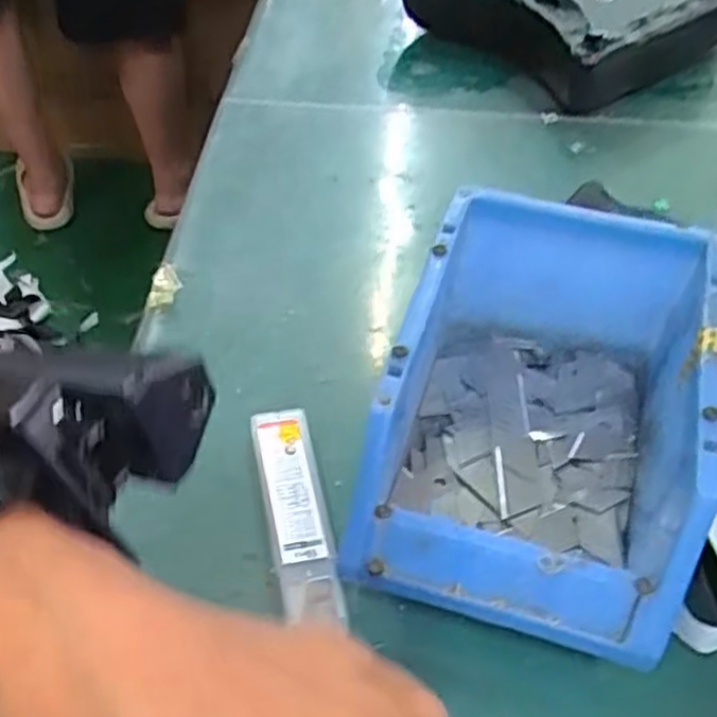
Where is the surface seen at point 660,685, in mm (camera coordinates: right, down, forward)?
(112, 122, 293)

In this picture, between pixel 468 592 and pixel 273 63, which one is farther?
pixel 273 63

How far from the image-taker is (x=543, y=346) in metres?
0.404

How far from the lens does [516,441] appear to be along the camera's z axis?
35.8cm

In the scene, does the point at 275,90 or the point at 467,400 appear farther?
the point at 275,90

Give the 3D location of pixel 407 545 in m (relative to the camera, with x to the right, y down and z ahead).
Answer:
(0.018, 0.070, 0.288)

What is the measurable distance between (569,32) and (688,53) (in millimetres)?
93

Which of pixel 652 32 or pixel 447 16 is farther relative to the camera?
pixel 447 16

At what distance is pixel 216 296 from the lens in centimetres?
41.5

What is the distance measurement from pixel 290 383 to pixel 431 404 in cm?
7.0

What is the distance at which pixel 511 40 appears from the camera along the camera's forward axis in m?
0.569

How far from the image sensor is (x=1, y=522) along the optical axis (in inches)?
6.61

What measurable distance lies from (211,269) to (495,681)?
25.4 cm

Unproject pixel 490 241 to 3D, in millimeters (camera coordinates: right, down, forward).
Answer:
(59, -51, 374)

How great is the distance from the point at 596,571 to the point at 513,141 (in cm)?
32.5

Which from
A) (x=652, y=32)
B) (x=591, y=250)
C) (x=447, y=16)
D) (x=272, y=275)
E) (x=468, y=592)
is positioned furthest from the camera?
(x=447, y=16)

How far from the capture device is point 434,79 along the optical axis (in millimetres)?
583

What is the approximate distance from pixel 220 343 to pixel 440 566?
6.97 inches

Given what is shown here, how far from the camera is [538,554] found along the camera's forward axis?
0.913 ft

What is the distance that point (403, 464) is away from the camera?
1.150ft

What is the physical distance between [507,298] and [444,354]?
4.0cm

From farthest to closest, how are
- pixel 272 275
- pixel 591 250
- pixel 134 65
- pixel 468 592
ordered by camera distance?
pixel 134 65
pixel 272 275
pixel 591 250
pixel 468 592

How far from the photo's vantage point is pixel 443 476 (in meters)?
0.344
